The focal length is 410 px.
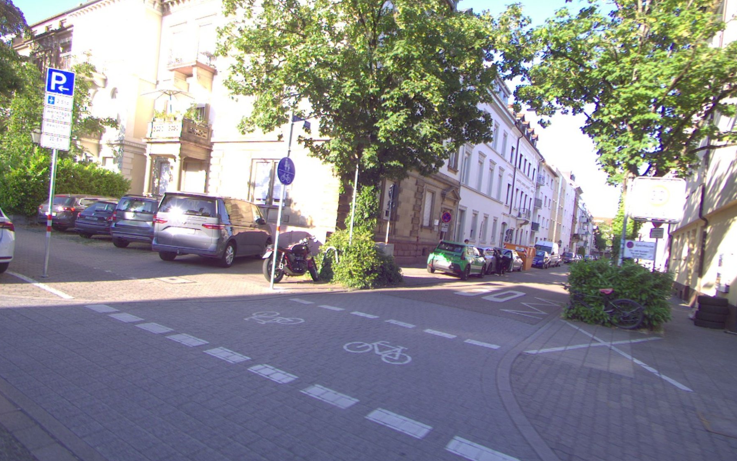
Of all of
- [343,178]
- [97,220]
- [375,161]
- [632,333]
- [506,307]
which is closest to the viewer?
[632,333]

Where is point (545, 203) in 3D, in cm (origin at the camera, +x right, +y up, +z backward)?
(2372, 350, -5432)

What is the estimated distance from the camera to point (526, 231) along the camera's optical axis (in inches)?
1759

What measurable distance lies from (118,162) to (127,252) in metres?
14.2

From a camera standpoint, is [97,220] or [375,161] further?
[97,220]

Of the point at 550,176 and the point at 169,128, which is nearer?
the point at 169,128

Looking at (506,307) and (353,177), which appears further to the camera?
(353,177)

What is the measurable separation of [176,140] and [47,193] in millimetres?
5708

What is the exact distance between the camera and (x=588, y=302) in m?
9.19

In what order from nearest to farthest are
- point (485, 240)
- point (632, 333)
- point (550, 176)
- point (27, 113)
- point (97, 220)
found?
point (632, 333) < point (97, 220) < point (27, 113) < point (485, 240) < point (550, 176)

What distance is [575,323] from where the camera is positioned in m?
8.97

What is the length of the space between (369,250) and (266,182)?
818 cm

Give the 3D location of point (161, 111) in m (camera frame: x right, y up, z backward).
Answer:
(-12.23, 6.76, -24.35)

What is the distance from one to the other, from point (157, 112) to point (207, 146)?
334 cm

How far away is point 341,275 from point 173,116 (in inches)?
586

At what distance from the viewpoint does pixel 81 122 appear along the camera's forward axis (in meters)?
21.7

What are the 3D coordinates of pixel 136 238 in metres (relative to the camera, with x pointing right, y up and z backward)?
(-7.05, -0.24, -12.46)

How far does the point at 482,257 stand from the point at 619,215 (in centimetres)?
893

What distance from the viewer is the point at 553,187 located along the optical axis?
58.2 m

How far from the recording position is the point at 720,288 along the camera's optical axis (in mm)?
11078

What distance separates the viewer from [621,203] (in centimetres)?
1026

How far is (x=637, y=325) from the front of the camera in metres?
8.61

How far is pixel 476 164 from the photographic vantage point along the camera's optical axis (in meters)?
28.6
